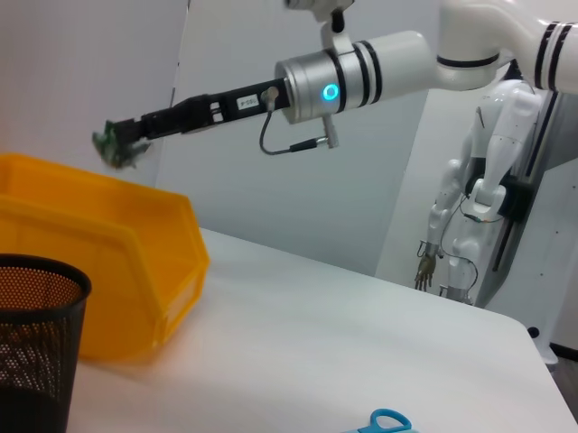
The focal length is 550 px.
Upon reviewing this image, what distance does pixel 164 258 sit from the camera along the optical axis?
0.539 m

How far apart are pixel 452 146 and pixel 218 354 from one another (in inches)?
82.52

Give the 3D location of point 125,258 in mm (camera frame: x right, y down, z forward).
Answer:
(-116, 29, 407)

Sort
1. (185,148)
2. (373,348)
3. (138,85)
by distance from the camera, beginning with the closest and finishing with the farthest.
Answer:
(373,348) < (138,85) < (185,148)

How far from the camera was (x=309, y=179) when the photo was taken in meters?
0.912

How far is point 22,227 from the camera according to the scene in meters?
0.415

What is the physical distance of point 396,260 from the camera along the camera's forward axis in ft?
8.352

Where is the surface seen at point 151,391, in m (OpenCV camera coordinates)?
(-0.100, 0.132, 0.423)

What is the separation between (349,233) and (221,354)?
1.562ft

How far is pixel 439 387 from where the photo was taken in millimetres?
533

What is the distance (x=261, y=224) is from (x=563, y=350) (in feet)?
6.144

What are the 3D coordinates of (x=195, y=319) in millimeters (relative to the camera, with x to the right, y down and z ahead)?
(-88, 102, 554)

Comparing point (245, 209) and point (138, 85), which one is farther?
point (245, 209)

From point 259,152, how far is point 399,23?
29.6 cm

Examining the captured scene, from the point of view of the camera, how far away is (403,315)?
696 millimetres

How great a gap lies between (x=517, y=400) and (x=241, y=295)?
1.008 ft

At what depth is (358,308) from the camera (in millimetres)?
686

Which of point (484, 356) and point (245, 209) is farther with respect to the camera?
point (245, 209)

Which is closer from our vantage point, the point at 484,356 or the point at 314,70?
the point at 314,70

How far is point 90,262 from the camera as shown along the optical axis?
414 millimetres

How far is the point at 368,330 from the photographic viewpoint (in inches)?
24.59

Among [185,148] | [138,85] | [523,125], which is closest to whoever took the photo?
[138,85]

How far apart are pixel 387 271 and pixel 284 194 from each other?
5.717 feet
